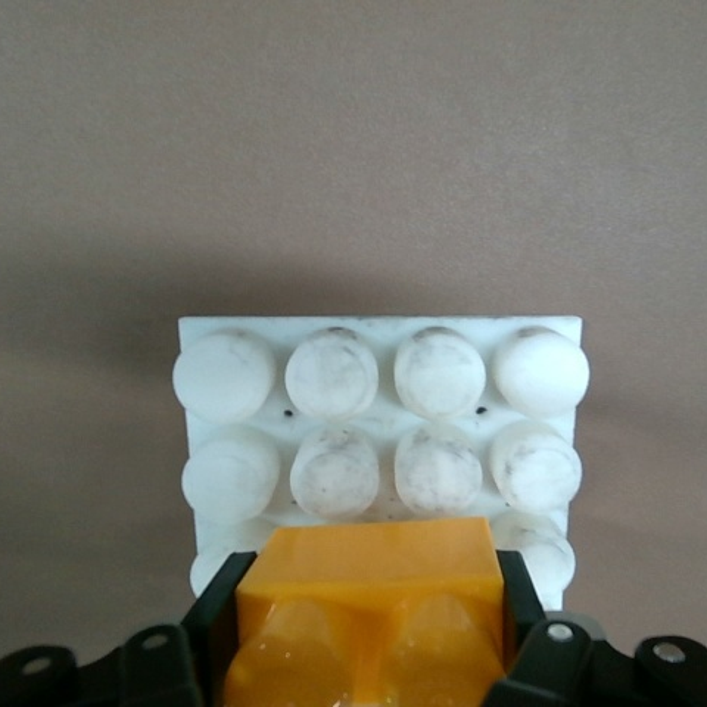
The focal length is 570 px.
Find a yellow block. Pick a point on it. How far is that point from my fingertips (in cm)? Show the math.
Where the fingertips would meet: at (376, 575), depth ≈ 16.4 cm
Yellow block: at (373, 611), depth ≈ 13.1 cm
Forward = object depth − fingertip depth = 13.1 − 16.4 = -3.3 cm
Right of the fingertips ≈ 0.1 cm
Down from the fingertips ≈ -0.4 cm
Straight-line distance = √(forward² + right² + down²) = √((-3.3)² + 0.1² + (-0.4)²) = 3.3 cm
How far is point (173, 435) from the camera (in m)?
0.188
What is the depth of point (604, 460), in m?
0.200
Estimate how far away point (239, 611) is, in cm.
13.4
